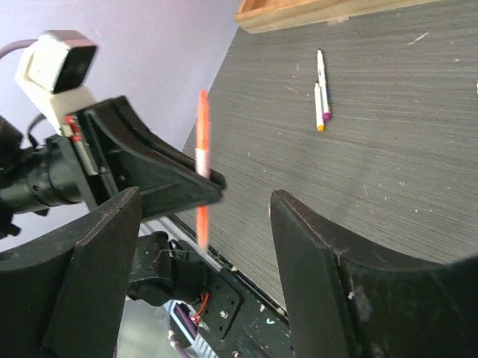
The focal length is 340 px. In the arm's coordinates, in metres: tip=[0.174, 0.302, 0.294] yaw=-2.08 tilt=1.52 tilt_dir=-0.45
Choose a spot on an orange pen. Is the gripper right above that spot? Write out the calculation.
Orange pen: pixel (203, 125)
Going straight down, the gripper lands at: (450, 295)
Gap right in the picture ≈ -0.050 m
Gap up in the picture ≈ 0.096 m
Picture right, in the arm's axes = (cos(yaw), sin(yaw)) = (cos(-2.08), sin(-2.08)) = (-0.487, -0.873)
Picture up, in the arm's axes = (-sin(yaw), cos(yaw)) = (0.873, -0.487)
Move = gap right × picture right + gap up × picture up = -0.050 × (-0.487, -0.873) + 0.096 × (0.873, -0.487) = (0.108, -0.003) m
New position = tip + move = (0.174, 0.302) + (0.108, -0.003) = (0.282, 0.299) m
Distance to move = √(0.108² + (-0.003)²) = 0.108 m
Lined up (within 0.02 m)? 0.108 ≥ 0.02, so no
